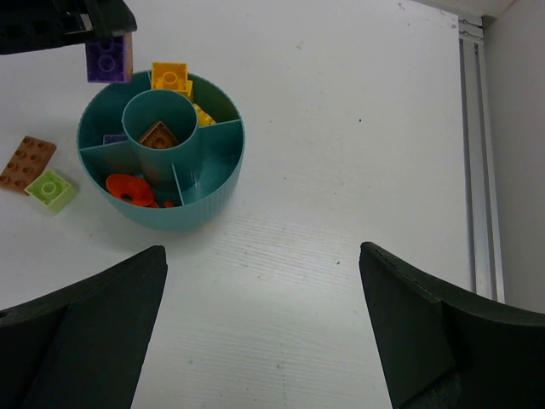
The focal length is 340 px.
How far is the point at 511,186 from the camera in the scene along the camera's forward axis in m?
0.488

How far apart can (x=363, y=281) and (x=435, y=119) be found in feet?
1.443

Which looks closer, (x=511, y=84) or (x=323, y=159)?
(x=323, y=159)

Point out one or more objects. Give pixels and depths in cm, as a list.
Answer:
- bowl [183, 214]: 30.4 cm
- yellow brick [169, 77]: 30.8 cm

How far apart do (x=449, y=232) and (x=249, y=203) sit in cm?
26.2

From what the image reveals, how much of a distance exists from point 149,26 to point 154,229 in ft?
0.958

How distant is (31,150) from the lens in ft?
1.204

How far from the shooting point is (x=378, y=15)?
0.555 meters

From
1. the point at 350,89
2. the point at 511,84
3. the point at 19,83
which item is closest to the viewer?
the point at 19,83

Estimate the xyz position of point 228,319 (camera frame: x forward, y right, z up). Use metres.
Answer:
(0.351, -0.047, -0.117)

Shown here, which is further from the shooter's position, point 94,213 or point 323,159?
point 323,159

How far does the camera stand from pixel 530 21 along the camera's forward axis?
1.767 feet

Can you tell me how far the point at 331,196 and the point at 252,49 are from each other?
9.56 inches

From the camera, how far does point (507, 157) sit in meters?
0.508

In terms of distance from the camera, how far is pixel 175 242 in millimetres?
369

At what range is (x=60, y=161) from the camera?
37.7 cm

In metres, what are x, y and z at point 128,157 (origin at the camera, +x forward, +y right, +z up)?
(0.315, -0.137, 0.047)

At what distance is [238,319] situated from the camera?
353 mm
